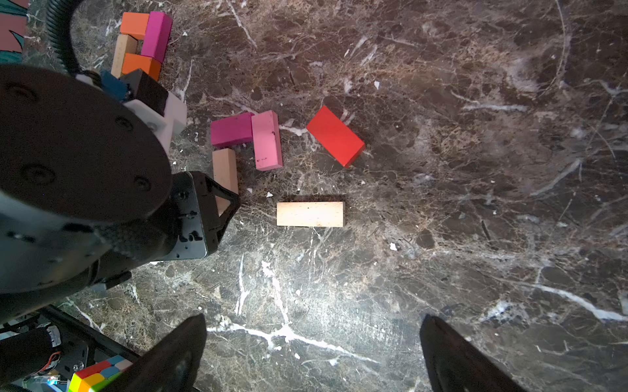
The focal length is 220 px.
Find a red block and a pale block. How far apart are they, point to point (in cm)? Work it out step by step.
Red block: pixel (334, 135), depth ≈ 22.9 cm
Pale block: pixel (308, 214), depth ≈ 23.6 cm
Offset across the image ≈ 8.2 cm
Depth offset = 23.6 − 22.9 = 0.7 cm
Straight-line distance = √(offset across the image² + depth offset²) = √(8.2² + 0.7²) = 8.2 cm
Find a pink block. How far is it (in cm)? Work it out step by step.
Pixel: (267, 143)
Edges: (263, 112), (269, 169)
Size in the image = √((269 − 263)² + (169 − 112)²) = 57 px
True size ≈ 6.3 cm
Depth = focal length × true size / size in the image = 220 × 6.3 / 57 = 24.3 cm
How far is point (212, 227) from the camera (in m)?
0.182
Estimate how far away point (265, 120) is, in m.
0.256
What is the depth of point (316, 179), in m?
0.250
